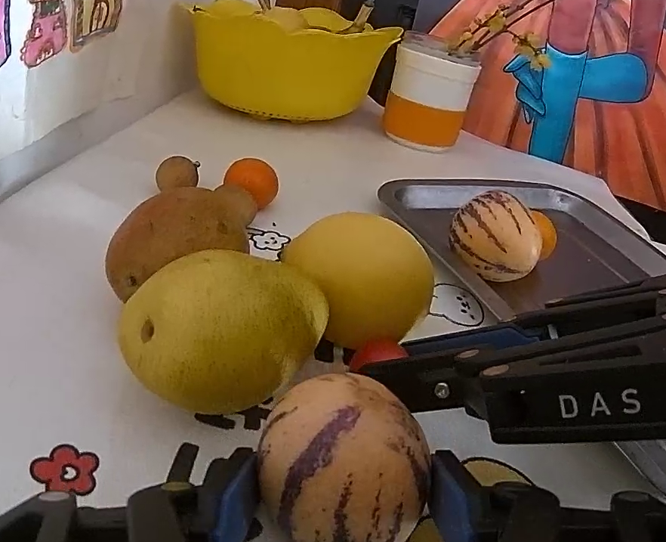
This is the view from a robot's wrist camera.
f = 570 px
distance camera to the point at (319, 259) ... 21.1 centimeters.
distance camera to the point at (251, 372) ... 16.4 centimeters.
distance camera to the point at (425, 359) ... 16.2 centimeters.
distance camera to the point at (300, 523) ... 12.4 centimeters.
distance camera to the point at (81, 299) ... 22.1 centimeters.
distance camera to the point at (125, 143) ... 39.0 centimeters.
